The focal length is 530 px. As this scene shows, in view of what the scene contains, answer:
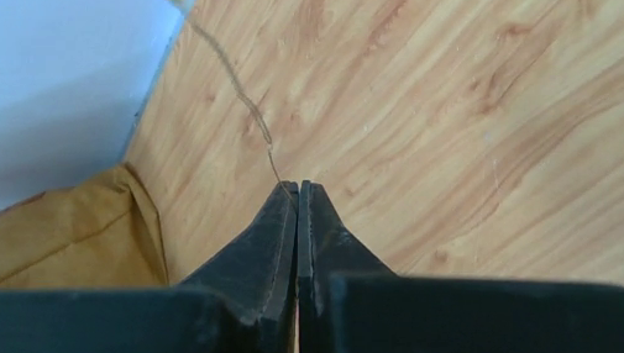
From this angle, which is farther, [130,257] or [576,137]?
[130,257]

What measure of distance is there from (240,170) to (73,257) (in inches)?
9.16

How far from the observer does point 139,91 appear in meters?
0.64

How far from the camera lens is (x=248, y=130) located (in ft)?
1.54

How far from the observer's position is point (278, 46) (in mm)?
423

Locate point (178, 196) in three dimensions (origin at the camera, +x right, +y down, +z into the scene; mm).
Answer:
(-148, 22, 586)

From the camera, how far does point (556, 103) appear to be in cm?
26.6

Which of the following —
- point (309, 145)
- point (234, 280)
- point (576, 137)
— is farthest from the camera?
point (309, 145)

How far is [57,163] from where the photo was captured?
686mm

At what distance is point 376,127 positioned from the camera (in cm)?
35.7

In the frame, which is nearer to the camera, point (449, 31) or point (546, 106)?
point (546, 106)

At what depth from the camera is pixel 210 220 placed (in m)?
0.54

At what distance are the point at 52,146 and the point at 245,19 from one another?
13.68 inches

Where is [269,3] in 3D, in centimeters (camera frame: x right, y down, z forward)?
(-3.5, -14.3, 42.4)

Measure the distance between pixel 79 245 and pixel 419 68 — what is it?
44.0 cm

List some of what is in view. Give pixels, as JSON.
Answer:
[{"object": "thin wire", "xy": [221, 53]}]

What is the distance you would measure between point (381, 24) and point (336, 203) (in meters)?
0.13

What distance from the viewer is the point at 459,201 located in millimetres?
318
